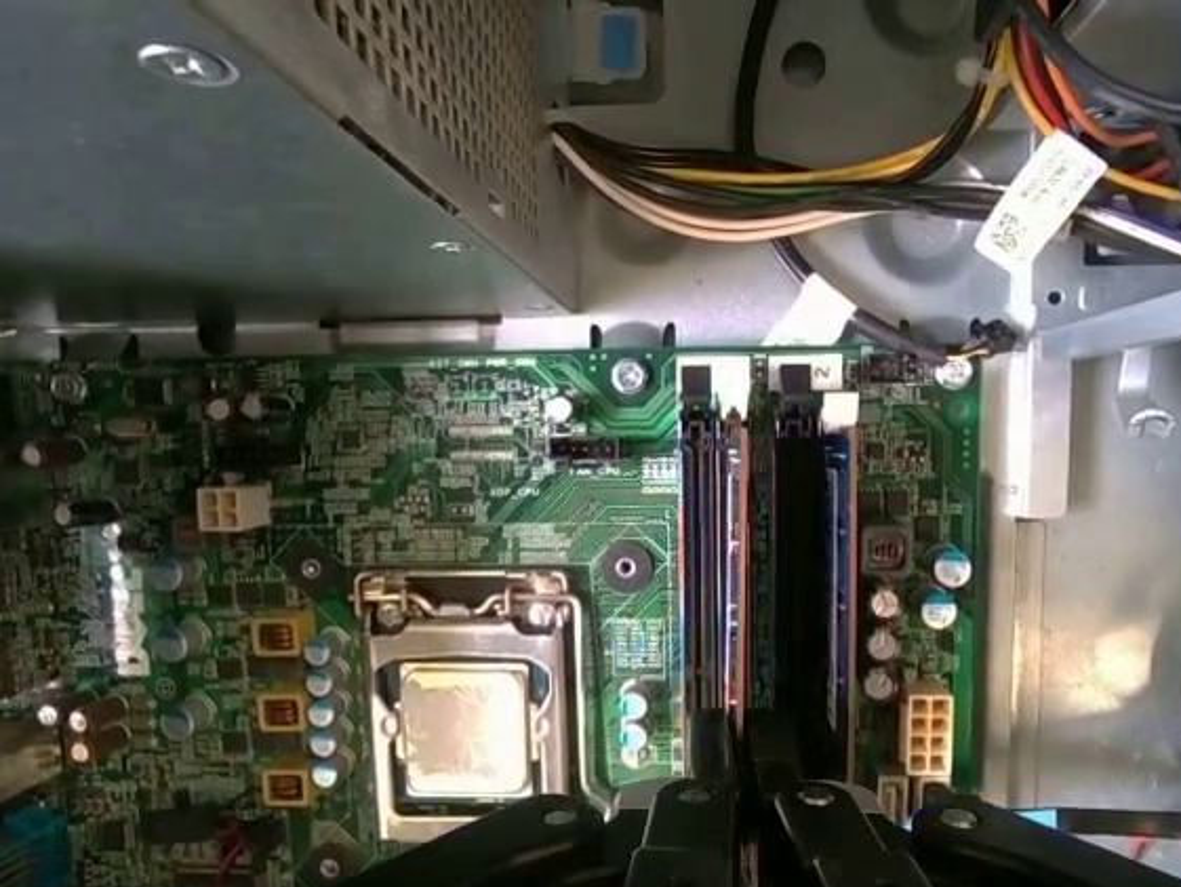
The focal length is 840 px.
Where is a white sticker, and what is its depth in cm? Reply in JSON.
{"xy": [1064, 169], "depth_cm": 15.2}
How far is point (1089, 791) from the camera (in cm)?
21.0
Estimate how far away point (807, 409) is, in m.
0.172
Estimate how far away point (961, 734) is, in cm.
19.4
